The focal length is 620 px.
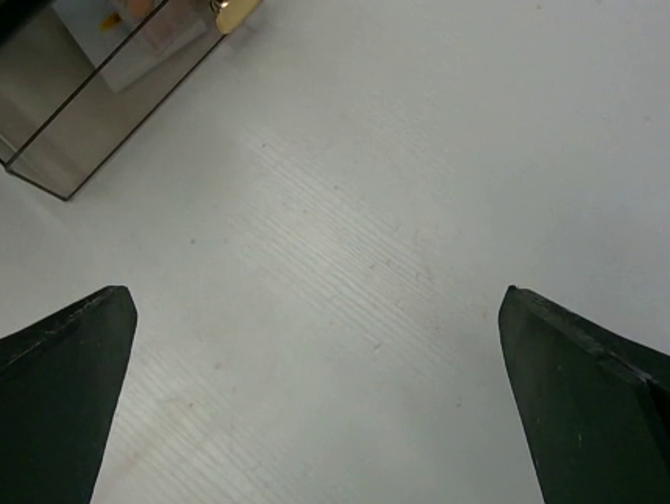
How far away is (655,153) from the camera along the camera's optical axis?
14.54 inches

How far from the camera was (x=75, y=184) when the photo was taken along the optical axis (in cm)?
38.0

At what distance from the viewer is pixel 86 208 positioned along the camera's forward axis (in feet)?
1.26

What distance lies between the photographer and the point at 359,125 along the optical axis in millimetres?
384

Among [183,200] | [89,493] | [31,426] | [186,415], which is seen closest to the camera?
[31,426]

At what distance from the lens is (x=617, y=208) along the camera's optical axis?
14.35 inches

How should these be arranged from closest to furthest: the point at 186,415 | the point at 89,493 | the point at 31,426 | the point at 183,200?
the point at 31,426 → the point at 89,493 → the point at 186,415 → the point at 183,200

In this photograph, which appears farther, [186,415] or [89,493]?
[186,415]

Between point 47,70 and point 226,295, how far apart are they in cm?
20.2

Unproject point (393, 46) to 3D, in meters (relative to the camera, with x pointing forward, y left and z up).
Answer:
(0.393, -0.038, 0.134)

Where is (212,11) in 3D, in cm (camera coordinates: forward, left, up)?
(36.7, 7.5, 14.8)

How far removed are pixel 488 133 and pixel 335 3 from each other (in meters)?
0.13

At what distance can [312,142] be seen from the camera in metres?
0.38

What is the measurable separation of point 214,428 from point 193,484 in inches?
1.26

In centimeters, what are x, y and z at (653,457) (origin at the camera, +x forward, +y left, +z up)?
(8.3, -4.2, -2.7)

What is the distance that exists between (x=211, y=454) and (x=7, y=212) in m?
0.20

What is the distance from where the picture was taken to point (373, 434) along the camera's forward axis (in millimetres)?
349

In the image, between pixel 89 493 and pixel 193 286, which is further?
pixel 193 286

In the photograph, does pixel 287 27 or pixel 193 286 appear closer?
pixel 193 286

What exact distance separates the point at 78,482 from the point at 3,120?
0.36 m

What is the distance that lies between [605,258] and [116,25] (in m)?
0.34

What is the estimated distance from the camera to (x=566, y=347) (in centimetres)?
11.0

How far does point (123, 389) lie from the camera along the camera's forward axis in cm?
36.1
